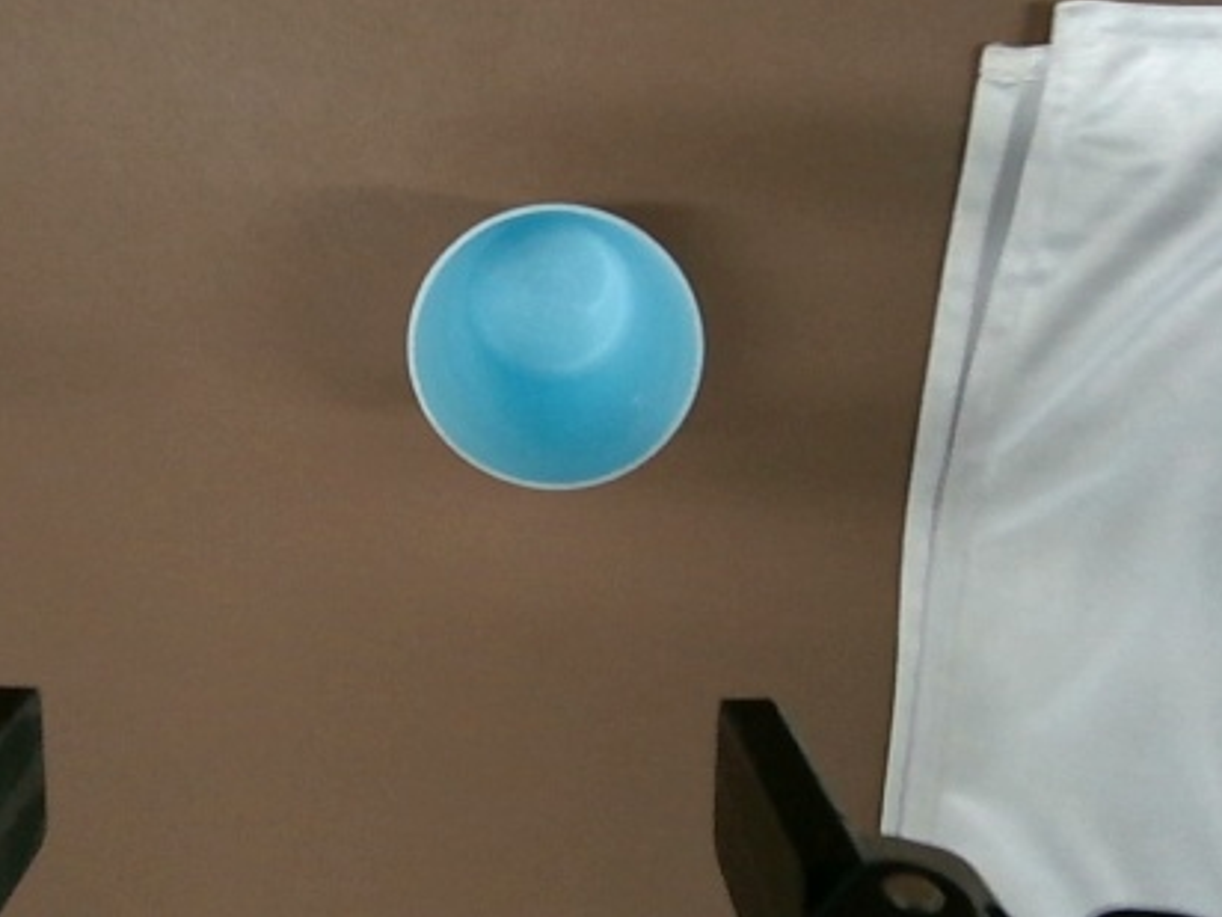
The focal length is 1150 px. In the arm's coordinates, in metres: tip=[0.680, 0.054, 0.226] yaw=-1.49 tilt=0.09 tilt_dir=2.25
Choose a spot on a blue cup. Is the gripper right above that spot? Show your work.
Blue cup: pixel (556, 345)
Going straight down, the gripper lands at: (459, 467)
Offset right in the image ≈ 0.027 m
Offset up in the image ≈ 0.020 m
Image right, in the arm's axes = (cos(yaw), sin(yaw)) = (cos(-1.49), sin(-1.49)) = (0.081, -0.997)
Image up, in the arm's axes = (-sin(yaw), cos(yaw)) = (0.997, 0.081)
Move = offset right * image right + offset up * image up = 0.027 * (0.081, -0.997) + 0.020 * (0.997, 0.081) = (0.022, -0.025) m
New position = tip + move = (0.680, 0.054) + (0.022, -0.025) = (0.702, 0.029) m
Distance to move = sqrt(0.022^2 + (-0.025)^2) = 0.033 m
Lined up (within 0.02 m)? 0.033 >= 0.02, so no
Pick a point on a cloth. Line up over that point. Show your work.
Cloth: pixel (1187, 479)
Going straight down, the gripper lands at: (459, 467)
Offset right in the image ≈ 0.234 m
Offset up in the image ≈ -0.028 m
Image right, in the arm's axes = (cos(yaw), sin(yaw)) = (cos(-1.49), sin(-1.49)) = (0.081, -0.997)
Image up, in the arm's axes = (-sin(yaw), cos(yaw)) = (0.997, 0.081)
Move = offset right * image right + offset up * image up = 0.234 * (0.081, -0.997) + (-0.028) * (0.997, 0.081) = (-0.009, -0.236) m
New position = tip + move = (0.680, 0.054) + (-0.009, -0.236) = (0.671, -0.182) m
Distance to move = sqrt((-0.009)^2 + (-0.236)^2) = 0.236 m
Lined up before moving (within 0.02 m)? 0.236 >= 0.02, so no
